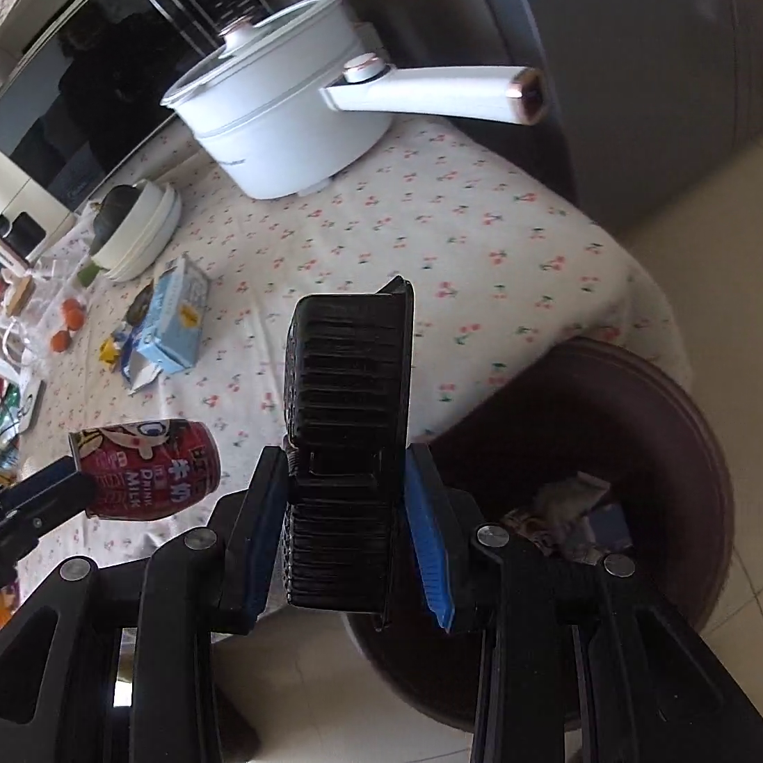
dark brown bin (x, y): column 622, row 416
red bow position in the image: not in this picture
